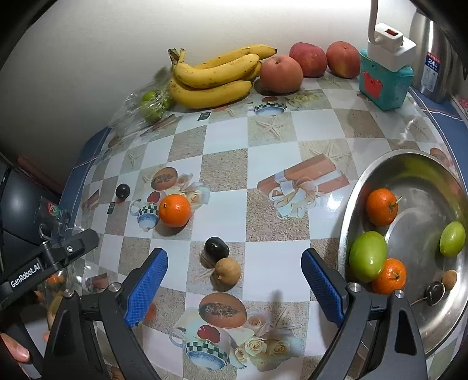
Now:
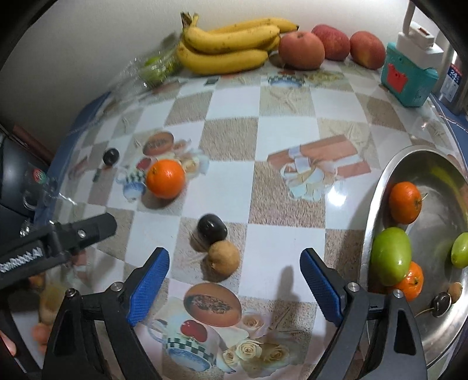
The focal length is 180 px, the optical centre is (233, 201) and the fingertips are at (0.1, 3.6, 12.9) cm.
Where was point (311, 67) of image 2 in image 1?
[291, 90]
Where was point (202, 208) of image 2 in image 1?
[207, 232]
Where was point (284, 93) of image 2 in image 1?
[268, 122]
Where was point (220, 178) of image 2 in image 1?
[220, 206]
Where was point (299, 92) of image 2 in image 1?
[282, 118]
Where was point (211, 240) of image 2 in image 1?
[216, 258]
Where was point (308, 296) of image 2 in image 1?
[300, 296]
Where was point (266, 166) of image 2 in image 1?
[257, 192]
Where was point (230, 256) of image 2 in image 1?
[232, 269]
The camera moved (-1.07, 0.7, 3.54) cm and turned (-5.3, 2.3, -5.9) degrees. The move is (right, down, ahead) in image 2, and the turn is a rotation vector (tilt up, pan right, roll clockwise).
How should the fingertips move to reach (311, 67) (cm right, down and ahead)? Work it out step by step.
In image 1: (291, 90)
Lens distortion: too large to triangulate
Depth by eye ≈ 19.2 cm
Right of the camera ≈ 11.6 cm
Down from the camera ≈ -19.9 cm
Offset = (right, down, depth) - fingertips = (11.6, -19.9, 19.2) - (0.1, 3.6, 12.9) = (11.5, -23.5, 6.3) cm
Would closing now pinch that exact spot? no
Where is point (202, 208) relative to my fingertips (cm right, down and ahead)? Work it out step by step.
In image 1: (207, 232)
Lens distortion: small
Corrected for the turn = (207, 232) rotated by (5.3, -2.3, 5.9) degrees = (198, 212)
Shift in x = 198 - 202 = -4 px, too small to triangulate
Depth by eye ≈ 16.8 cm
Right of the camera = (x - centre x) × depth / focal length = (202 - 233) × 16.8 / 180 = -2.9 cm
Down from the camera = (y - centre y) × depth / focal length = (208 - 201) × 16.8 / 180 = 0.7 cm
Offset = (right, down, depth) - fingertips = (-2.9, 0.7, 16.8) - (0.1, 3.6, 12.9) = (-3.0, -2.9, 3.9) cm
Would closing now pinch that exact spot? no
